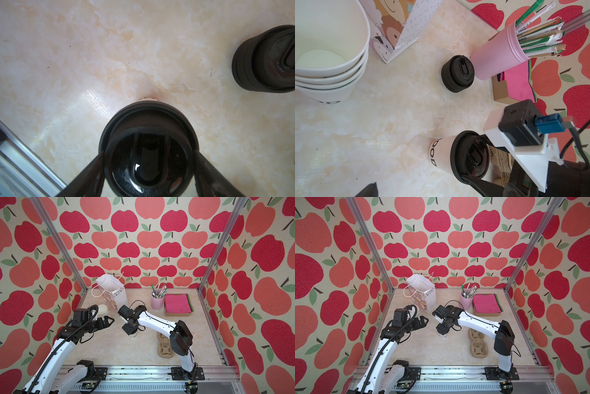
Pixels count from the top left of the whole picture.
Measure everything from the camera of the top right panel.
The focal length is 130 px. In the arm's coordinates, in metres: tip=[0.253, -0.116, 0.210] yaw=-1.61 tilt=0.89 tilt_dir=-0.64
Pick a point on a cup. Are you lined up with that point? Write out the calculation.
Cup: at (441, 155)
Where the gripper would land if lowered straight down: (381, 162)
Offset right in the image ≈ 0.093 m
Offset up in the image ≈ 0.013 m
Image right, in the arm's axes = (cos(yaw), sin(yaw)) = (cos(-1.61), sin(-1.61)) = (-0.039, -0.999)
Image up, in the arm's axes = (-sin(yaw), cos(yaw)) = (0.999, -0.039)
Move = offset right × image right + offset up × image up = 0.093 × (-0.039, -0.999) + 0.013 × (0.999, -0.039) = (0.009, -0.093) m
New position = tip + move = (0.253, -0.116) + (0.009, -0.093) = (0.262, -0.209) m
Length of the move = √(0.009² + (-0.093)²) = 0.093 m
Lined up (within 0.02 m)? 0.093 ≥ 0.02, so no
